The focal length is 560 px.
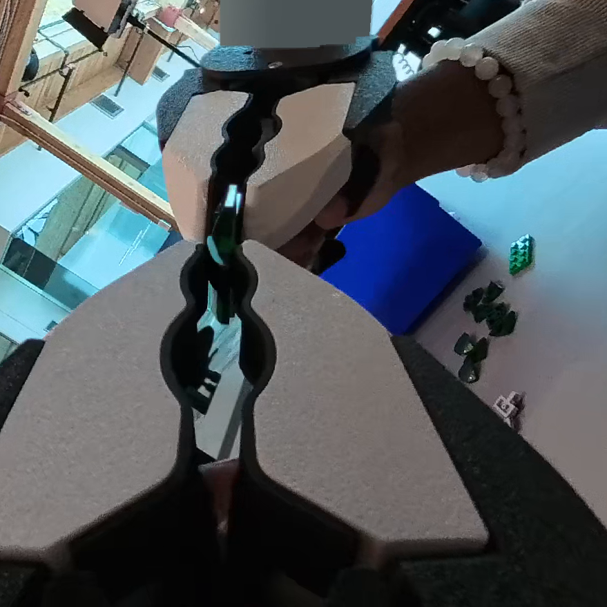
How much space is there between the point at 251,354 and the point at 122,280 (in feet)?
0.099

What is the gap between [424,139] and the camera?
0.290 meters

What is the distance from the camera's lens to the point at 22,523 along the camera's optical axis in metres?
0.062

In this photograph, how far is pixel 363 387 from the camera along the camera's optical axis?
8.8 centimetres

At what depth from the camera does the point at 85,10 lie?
6.863 feet

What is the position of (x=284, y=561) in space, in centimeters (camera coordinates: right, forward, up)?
(-0.3, 7.4, -3.3)

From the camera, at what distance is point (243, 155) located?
0.198 metres

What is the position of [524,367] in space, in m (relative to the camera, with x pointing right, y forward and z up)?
(0.127, 0.363, -0.037)

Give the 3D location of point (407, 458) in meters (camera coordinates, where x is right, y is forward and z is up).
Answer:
(0.013, 0.077, -0.020)

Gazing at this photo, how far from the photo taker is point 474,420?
0.084m

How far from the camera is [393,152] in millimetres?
282

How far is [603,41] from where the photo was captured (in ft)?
0.954

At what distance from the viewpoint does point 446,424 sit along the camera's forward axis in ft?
0.272
